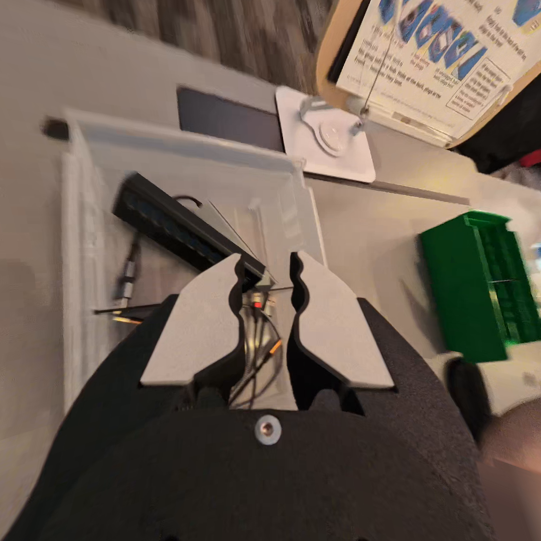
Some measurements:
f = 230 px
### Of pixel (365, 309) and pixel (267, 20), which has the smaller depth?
pixel (365, 309)

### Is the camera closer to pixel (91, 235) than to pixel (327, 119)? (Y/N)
Y

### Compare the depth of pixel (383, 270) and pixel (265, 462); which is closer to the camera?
pixel (265, 462)

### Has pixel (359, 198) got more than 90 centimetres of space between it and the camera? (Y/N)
N

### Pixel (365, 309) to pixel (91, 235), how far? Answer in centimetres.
19.5

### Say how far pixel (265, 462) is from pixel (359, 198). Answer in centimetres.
48.3

